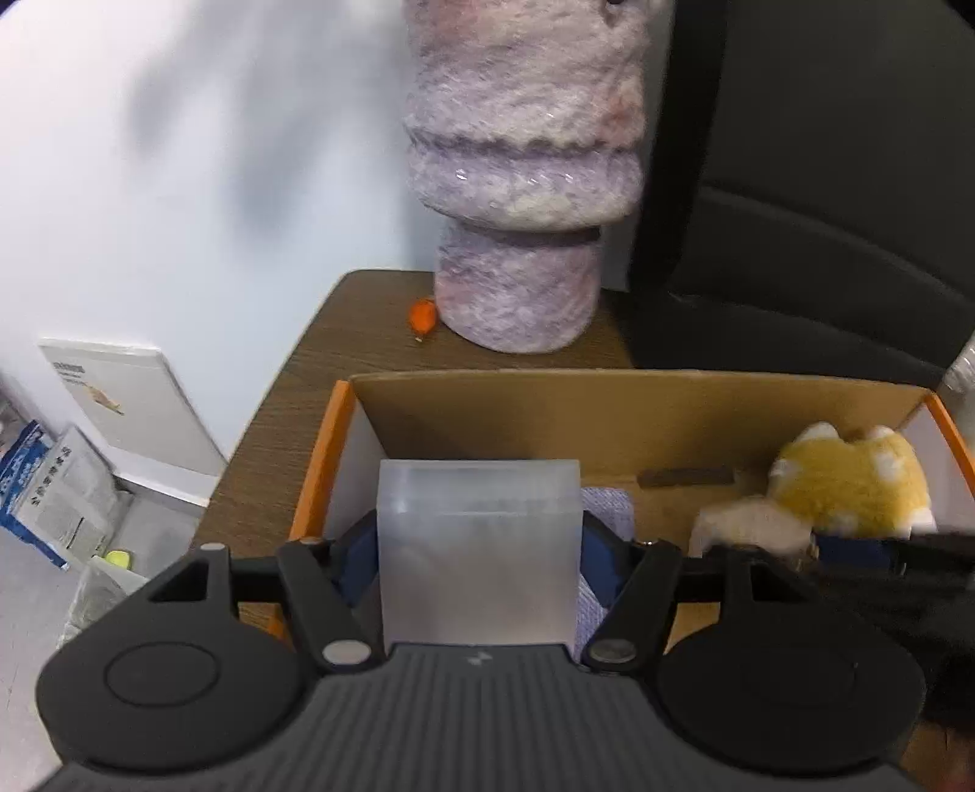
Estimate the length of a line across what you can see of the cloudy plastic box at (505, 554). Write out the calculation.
Physical span ≈ 5.7 cm
Opposite edges: (378, 554), (580, 554)
Span in pixels = 580 - 378 = 202 px
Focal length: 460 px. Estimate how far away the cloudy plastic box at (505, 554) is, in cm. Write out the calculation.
Distance = focal length * physical span / span in pixels = 460 * 5.7 / 202 = 13.0 cm
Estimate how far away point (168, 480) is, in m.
0.869
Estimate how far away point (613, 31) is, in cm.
13.6
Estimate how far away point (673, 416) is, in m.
0.185
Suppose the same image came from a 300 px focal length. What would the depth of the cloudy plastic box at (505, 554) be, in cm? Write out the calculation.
Distance = focal length * physical span / span in pixels = 300 * 5.7 / 202 = 8.5 cm
